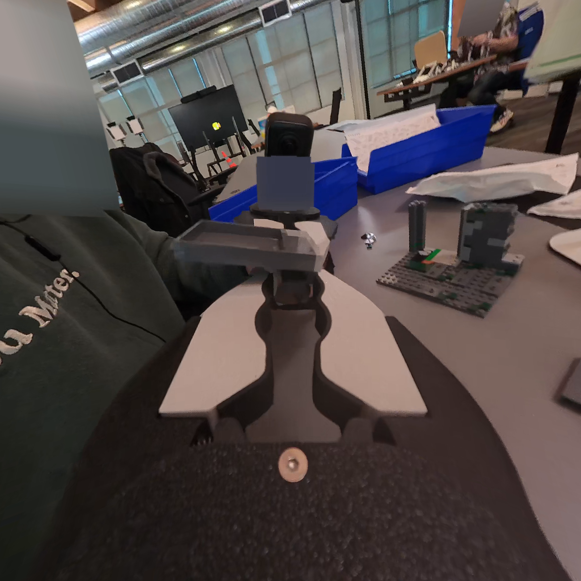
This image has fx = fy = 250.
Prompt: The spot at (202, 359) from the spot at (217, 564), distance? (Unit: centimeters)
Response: 4.7 cm.

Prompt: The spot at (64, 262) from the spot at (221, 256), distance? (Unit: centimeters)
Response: 20.3 cm.

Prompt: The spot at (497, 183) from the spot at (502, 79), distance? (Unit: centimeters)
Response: 347.5 cm.

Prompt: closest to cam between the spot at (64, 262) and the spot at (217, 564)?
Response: The spot at (217, 564).

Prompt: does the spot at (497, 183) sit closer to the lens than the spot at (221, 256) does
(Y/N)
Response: N.

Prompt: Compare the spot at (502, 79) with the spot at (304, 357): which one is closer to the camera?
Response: The spot at (304, 357).

